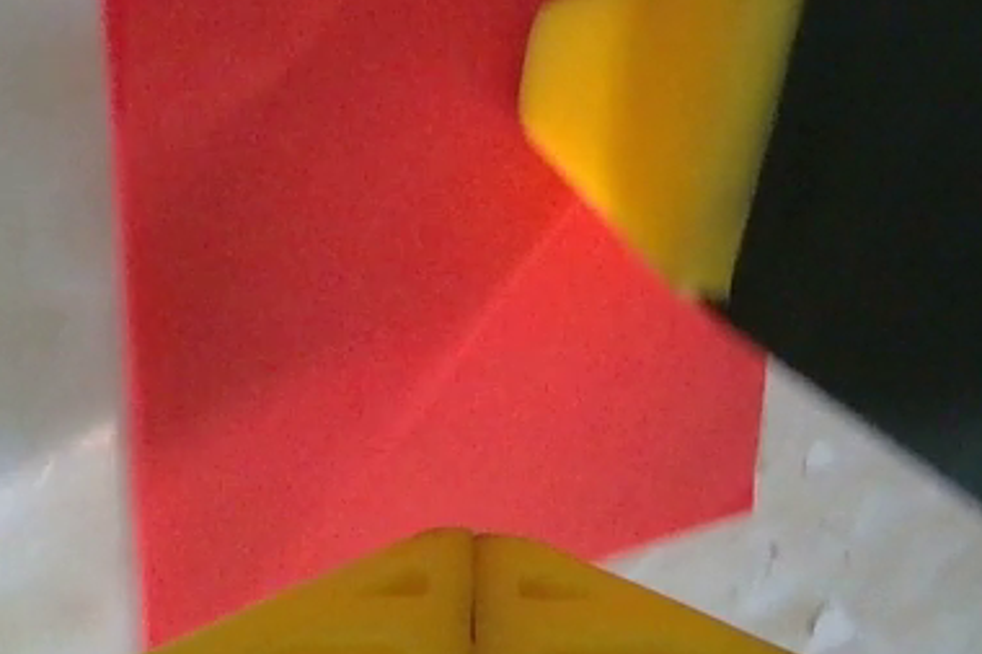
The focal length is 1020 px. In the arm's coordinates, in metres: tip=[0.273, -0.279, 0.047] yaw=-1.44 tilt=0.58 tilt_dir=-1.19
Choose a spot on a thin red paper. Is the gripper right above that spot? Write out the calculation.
Thin red paper: at (432, 236)
Where the gripper would land: (325, 430)
Offset right in the picture ≈ 0.014 m
Offset up in the picture ≈ 0.022 m
Picture right, in the arm's axes = (cos(yaw), sin(yaw)) = (cos(-1.44), sin(-1.44)) = (0.130, -0.991)
Picture up, in the arm's axes = (-sin(yaw), cos(yaw)) = (0.991, 0.130)
Move = offset right × picture right + offset up × picture up = 0.014 × (0.130, -0.991) + 0.022 × (0.991, 0.130) = (0.024, -0.011) m
New position = tip + move = (0.273, -0.279) + (0.024, -0.011) = (0.297, -0.290) m
Distance to move = √(0.024² + (-0.011)²) = 0.026 m
Lined up (within 0.02 m)? 0.026 ≥ 0.02, so no
